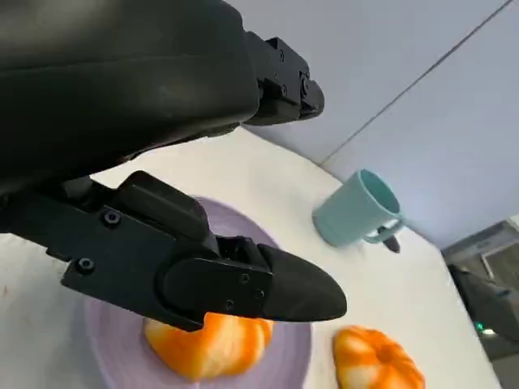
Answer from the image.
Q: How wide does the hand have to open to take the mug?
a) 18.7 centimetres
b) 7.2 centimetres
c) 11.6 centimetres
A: c
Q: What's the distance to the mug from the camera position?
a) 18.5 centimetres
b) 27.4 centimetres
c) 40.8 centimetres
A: c
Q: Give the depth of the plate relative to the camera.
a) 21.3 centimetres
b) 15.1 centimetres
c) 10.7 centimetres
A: a
